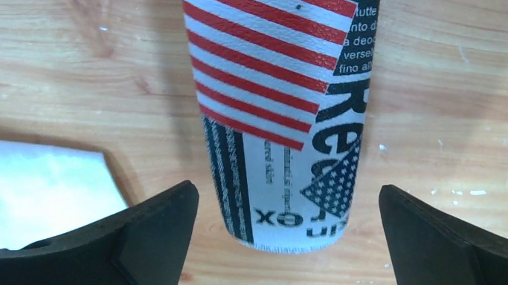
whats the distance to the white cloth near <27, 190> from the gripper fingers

12.2 centimetres

